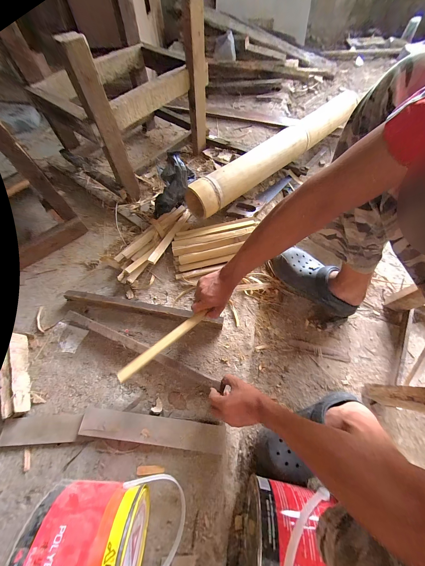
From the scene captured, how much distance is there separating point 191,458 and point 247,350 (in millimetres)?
272

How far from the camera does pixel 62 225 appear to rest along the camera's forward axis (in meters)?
0.662

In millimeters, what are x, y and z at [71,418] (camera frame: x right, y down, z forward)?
(-338, 325, 484)

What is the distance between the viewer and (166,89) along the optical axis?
0.629 m

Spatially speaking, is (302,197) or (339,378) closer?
(302,197)

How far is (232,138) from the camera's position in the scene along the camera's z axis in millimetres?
988

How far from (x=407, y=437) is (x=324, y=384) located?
200 mm

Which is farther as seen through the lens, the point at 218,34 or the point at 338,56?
the point at 338,56

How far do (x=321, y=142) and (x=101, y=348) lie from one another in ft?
4.029

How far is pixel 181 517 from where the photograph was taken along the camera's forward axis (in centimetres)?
40.7

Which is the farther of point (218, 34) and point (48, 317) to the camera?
point (218, 34)

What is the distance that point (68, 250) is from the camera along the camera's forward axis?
2.308 feet

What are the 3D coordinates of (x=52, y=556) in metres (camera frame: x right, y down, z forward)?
(-0.230, 0.393, 0.291)

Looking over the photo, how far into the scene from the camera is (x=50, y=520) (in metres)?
0.318

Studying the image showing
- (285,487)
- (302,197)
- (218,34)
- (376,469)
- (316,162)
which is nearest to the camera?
(376,469)

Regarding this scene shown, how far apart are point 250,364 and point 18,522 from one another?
0.582 m

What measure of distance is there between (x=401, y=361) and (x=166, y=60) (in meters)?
1.260

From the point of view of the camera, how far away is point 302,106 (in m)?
1.207

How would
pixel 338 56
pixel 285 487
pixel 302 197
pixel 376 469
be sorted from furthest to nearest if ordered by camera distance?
1. pixel 338 56
2. pixel 285 487
3. pixel 302 197
4. pixel 376 469

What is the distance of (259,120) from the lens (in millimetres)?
1025

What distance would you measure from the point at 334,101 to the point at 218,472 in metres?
1.459

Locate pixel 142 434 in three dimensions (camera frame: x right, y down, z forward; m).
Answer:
(-0.158, 0.343, 0.457)

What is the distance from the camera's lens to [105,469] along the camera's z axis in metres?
0.448
